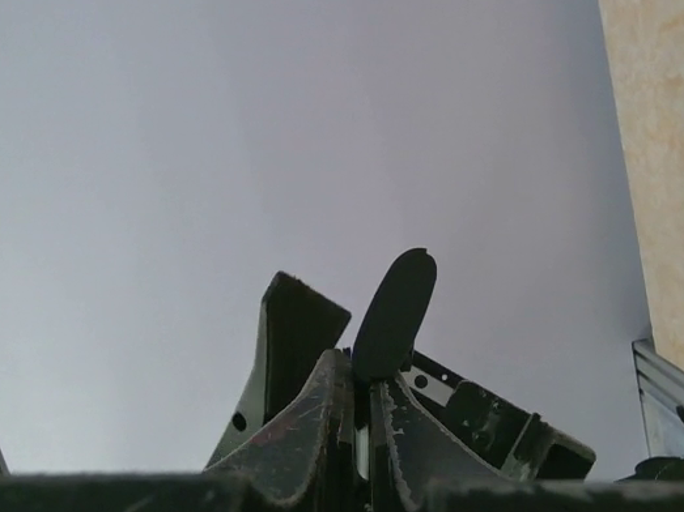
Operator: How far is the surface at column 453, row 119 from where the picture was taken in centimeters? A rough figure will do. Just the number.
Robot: 73
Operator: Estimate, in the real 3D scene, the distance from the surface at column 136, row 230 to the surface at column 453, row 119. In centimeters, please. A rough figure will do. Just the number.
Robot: 44
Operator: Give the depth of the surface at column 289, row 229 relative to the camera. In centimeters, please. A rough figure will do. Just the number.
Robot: 76
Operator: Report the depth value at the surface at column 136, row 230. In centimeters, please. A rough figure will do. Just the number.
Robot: 77
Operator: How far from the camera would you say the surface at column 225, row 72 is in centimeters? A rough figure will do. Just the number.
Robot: 73
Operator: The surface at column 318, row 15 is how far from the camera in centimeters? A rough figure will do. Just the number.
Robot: 72
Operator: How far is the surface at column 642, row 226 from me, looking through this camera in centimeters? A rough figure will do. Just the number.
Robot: 66
